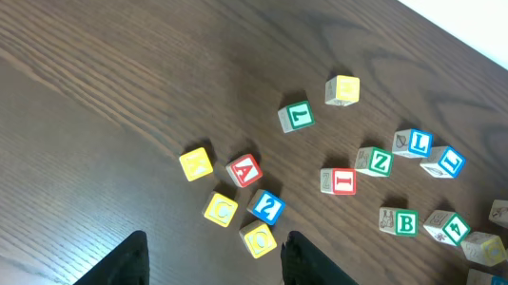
Does the yellow cube at (195, 162) surpass 0.5 inches in width? (Y/N)
Y
From the yellow cube at (195, 162), how far is the block at (442, 164)?
Approximately 12.3 inches.
